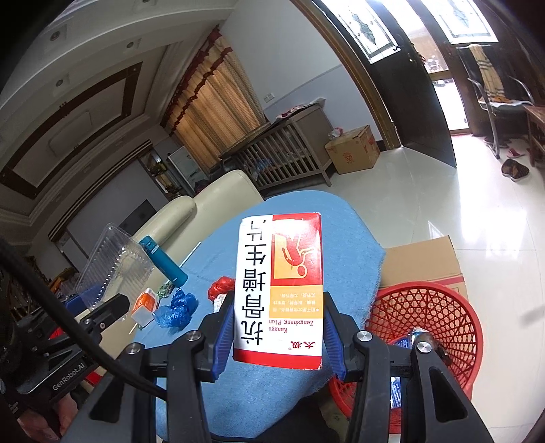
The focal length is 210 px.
How distant is point x=159, y=274 from the white-and-red cardboard medicine box near x=279, y=290 in m? Just the number.
Answer:
1.01
Point x=285, y=73 is how far from point x=170, y=116 in m? Just the number.
Answer:
3.11
How far does point x=170, y=116 lie from the point of view of this shot in m? Just the number.
Answer:
3.75
How far back from the lens is point x=296, y=82 in m? Just the number.
Answer:
2.12
Which is at a greater distance from the camera, point x=377, y=312 or the white-and-red cardboard medicine box near x=279, y=290?
Answer:
point x=377, y=312
Less than 0.95m from the camera: is that where point x=245, y=69 is? True or false?
Answer:
false
What is the distance between the camera and point x=271, y=355 in m? Just the number.
Answer:
0.09
